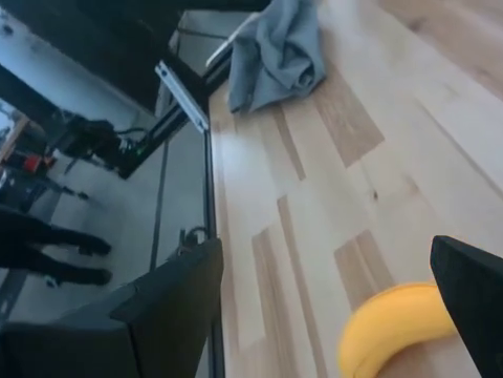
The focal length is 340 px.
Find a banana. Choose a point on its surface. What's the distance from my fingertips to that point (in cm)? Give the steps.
Where the fingertips would meet: at (327, 248), depth ≈ 10.9 cm
Banana: at (399, 321), depth ≈ 20.2 cm
Ahead = object depth - fingertip depth = 20.2 - 10.9 = 9.3 cm
Right of the fingertips ≈ 5.2 cm
Down from the fingertips ≈ 6.0 cm
Total distance = sqrt(ahead^2 + right^2 + down^2) = sqrt(9.3^2 + 5.2^2 + 6.0^2) = 12.2 cm
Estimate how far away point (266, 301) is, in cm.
31.9
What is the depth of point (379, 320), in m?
0.207
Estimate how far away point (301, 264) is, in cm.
31.3
